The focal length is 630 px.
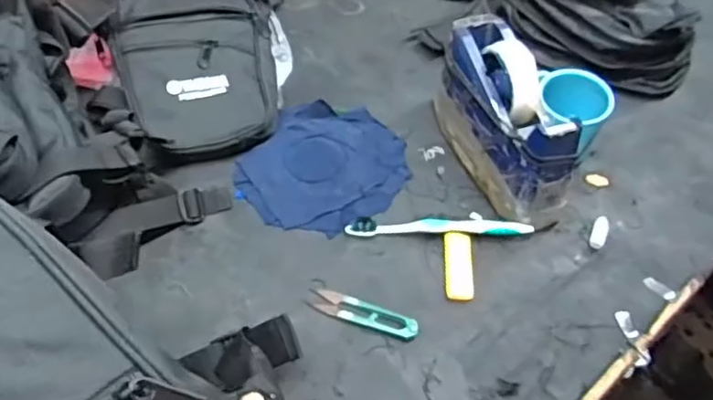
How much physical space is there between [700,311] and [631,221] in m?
1.056

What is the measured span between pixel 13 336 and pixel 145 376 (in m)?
0.057

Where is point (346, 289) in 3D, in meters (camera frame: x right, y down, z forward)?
(-0.009, 0.083, 0.581)

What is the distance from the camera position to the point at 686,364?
1.404m

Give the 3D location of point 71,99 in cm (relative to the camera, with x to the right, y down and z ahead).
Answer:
(-30.3, -10.8, 66.8)

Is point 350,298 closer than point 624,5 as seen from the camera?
Yes

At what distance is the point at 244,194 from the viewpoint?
0.641 m

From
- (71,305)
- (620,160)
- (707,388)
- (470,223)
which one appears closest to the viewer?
(71,305)

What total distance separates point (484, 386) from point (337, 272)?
0.548 feet

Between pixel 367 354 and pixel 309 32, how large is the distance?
0.463m

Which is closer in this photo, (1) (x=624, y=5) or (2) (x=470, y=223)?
(2) (x=470, y=223)

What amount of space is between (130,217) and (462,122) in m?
0.346

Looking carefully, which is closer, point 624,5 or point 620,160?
point 620,160

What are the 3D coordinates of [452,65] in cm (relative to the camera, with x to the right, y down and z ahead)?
(10.1, -14.2, 65.8)

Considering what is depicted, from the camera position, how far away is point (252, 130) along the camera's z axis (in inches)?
26.00

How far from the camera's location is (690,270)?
2.020 feet

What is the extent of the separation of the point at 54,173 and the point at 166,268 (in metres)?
0.130

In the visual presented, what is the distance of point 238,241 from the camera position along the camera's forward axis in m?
0.599

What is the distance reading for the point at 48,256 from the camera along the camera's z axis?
27.6 centimetres

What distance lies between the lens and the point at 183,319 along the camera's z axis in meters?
0.551

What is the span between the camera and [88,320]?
27.5cm

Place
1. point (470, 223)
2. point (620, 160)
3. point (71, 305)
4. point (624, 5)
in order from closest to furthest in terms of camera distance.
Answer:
point (71, 305), point (470, 223), point (620, 160), point (624, 5)

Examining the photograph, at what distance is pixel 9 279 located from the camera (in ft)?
0.879
